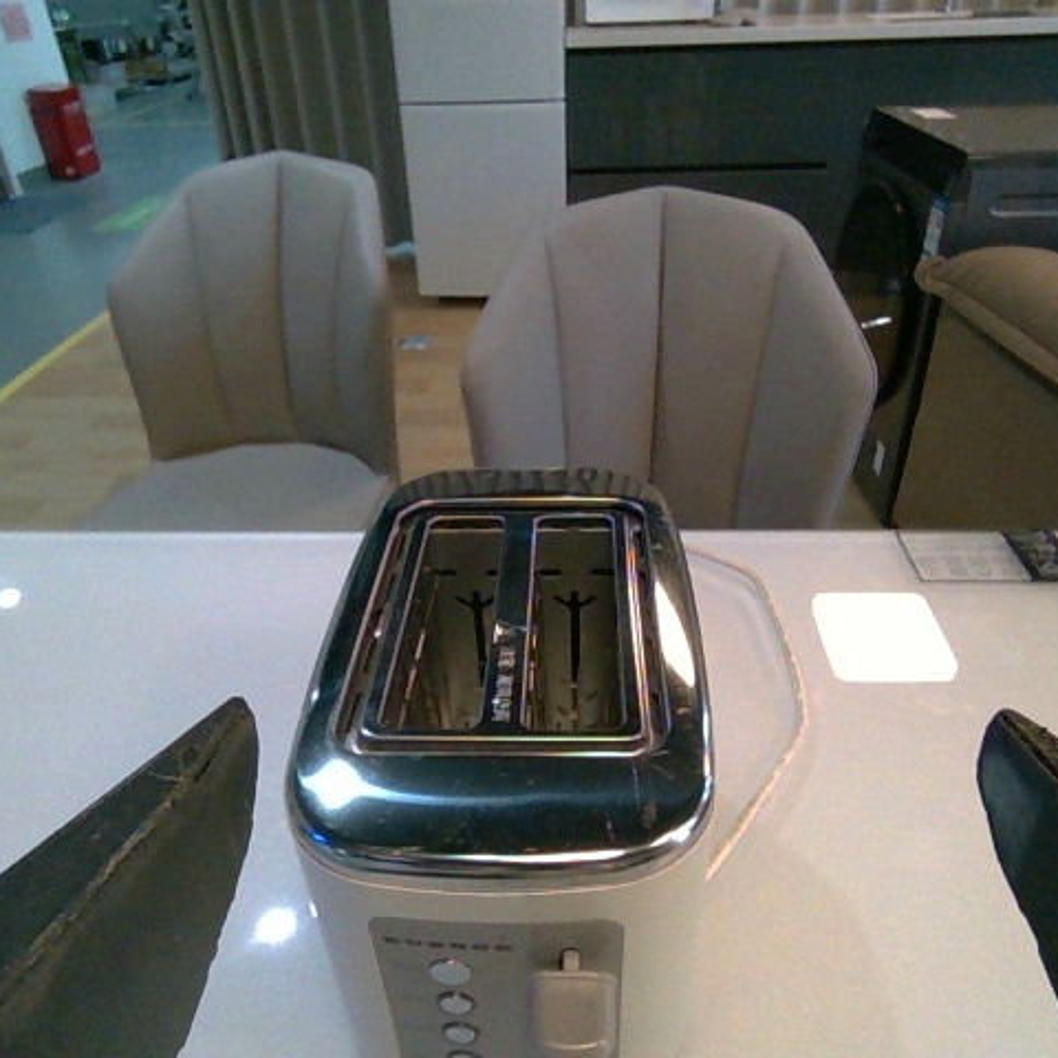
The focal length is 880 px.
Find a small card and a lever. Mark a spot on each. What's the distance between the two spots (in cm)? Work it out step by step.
Small card: at (997, 554), depth ≈ 72.4 cm
Lever: at (571, 1003), depth ≈ 29.8 cm
Gap across the image ≈ 39.5 cm
Depth gap = 72.4 − 29.8 = 42.6 cm
Total distance = √(gap across the image² + depth gap²) = √(39.5² + 42.6²) = 58.1 cm
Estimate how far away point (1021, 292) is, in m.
1.42
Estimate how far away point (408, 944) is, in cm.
28.9
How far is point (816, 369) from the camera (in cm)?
104.3
